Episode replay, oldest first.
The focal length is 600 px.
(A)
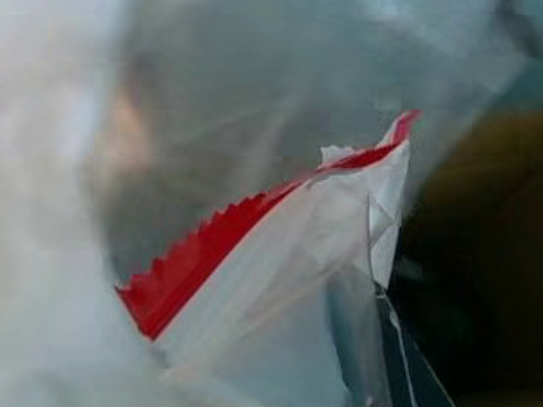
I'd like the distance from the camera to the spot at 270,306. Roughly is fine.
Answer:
0.07 m.
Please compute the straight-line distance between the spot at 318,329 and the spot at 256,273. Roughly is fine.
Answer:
0.01 m.
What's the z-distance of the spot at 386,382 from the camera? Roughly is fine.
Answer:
0.07 m.
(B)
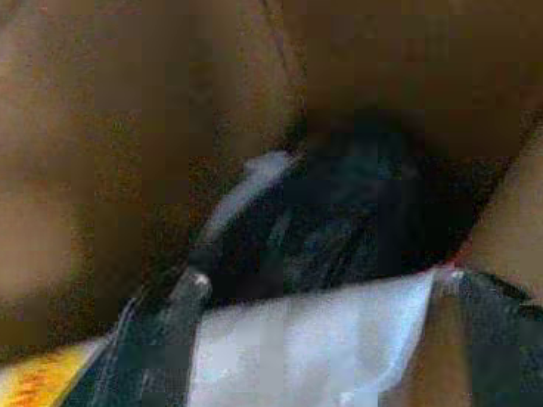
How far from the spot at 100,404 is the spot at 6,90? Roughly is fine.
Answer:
0.16 m.
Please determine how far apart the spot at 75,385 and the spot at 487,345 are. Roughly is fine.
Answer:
0.06 m.
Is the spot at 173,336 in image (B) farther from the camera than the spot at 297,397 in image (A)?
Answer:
Yes.
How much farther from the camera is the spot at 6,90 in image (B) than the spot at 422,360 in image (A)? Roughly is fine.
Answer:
0.14 m.
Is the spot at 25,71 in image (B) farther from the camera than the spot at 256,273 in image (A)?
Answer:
Yes.
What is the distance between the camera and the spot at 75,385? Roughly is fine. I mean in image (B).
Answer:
0.08 m.
